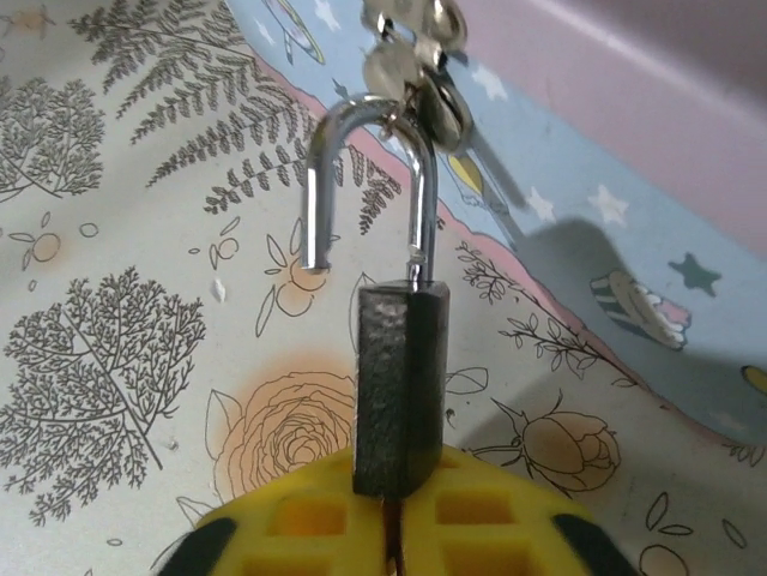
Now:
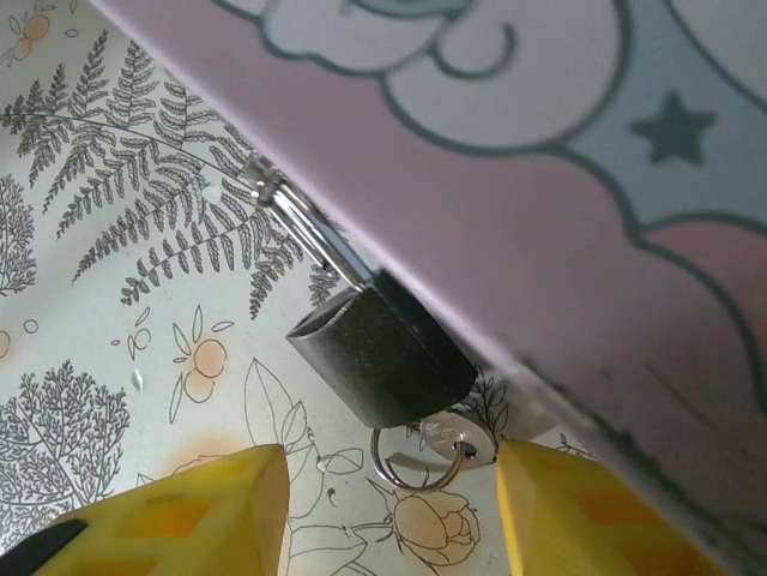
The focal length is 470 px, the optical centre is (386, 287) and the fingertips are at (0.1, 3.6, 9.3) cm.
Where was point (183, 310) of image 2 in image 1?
[281, 222]
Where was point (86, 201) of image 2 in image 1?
[171, 110]
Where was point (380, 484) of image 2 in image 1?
[507, 404]
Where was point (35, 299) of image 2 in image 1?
[97, 203]
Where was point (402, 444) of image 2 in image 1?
[531, 366]
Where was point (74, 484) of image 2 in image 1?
[128, 399]
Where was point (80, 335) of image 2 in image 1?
[151, 241]
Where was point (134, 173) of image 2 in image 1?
[231, 88]
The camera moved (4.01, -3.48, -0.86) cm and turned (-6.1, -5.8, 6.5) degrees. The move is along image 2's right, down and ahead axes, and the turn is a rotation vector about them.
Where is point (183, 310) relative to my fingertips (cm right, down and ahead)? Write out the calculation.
Match in image 1: (281, 222)
Lens distortion: small
With the camera's turn undone = (281, 222) rotated by (6.1, 5.8, -6.5) degrees = (319, 182)
Shift in x = 319 − 183 = 136 px
Pixels from centre = 319 − 386 = -67 px
Depth = (focal length × move right − pixels from centre × move ahead) ÷ shift = (470 × 4.01 − (-67) × (-0.86)) ÷ 136 = (1884.7 − 57.62) ÷ 136 = 1827.08 ÷ 136 = 13.4 cm
Right of the camera = (x − centre x) × depth ÷ focal length = (183 − 386) × 13.4 ÷ 470 = -5.8 cm
Down from the camera = (y − centre y) × depth ÷ focal length = (310 − 287) × 13.4 ÷ 470 = 0.7 cm
Offset = (right, down, depth) − fingertips = (-5.8, 0.7, 13.4) − (0.1, 3.6, 9.3) = (-5.9, -2.9, 4.1) cm
Would the fingertips close on that exact spot? no
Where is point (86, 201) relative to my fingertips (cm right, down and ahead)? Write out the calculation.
Match in image 1: (171, 110)
Lens distortion: small
With the camera's turn undone = (171, 110) rotated by (6.1, 5.8, -6.5) degrees = (197, 83)
Shift in y = 83 − 201 = -118 px
Pixels from centre = 83 − 287 = -204 px
Depth = (focal length × move down − pixels from centre × move ahead) ÷ shift = (470 × (-3.48) − (-204) × (-0.86)) ÷ (-118) = (-1635.6 − 175.44) ÷ (-118) = -1811.04 ÷ (-118) = 15.3 cm
Right of the camera ≈ -9.9 cm
Down from the camera ≈ -2.9 cm
Offset = (right, down, depth) − fingertips = (-9.9, -2.9, 15.3) − (0.1, 3.6, 9.3) = (-10.0, -6.5, 6.0) cm
Would the fingertips close on that exact spot? no
